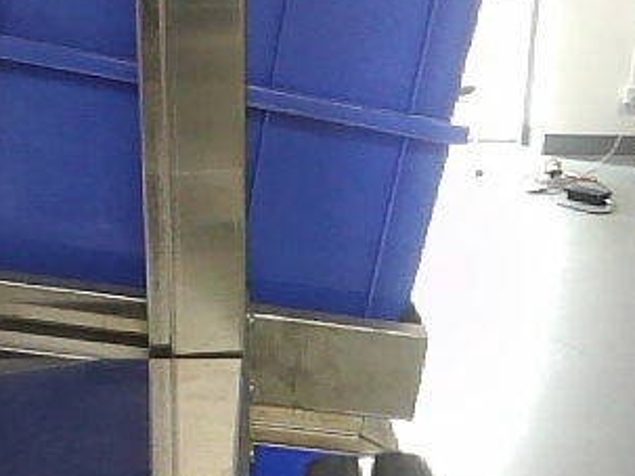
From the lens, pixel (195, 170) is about 0.629 metres away.
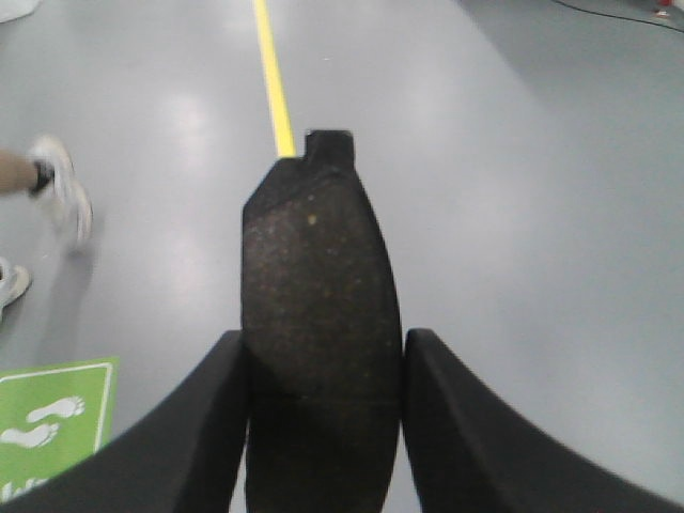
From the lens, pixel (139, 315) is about 1.293 metres away.
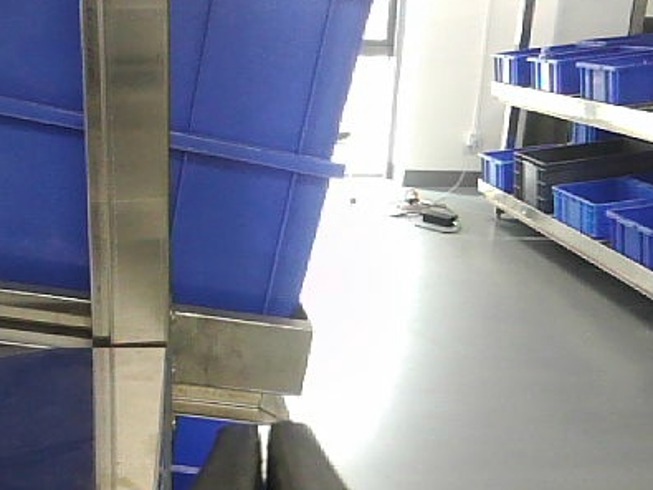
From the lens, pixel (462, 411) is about 2.897 metres away.
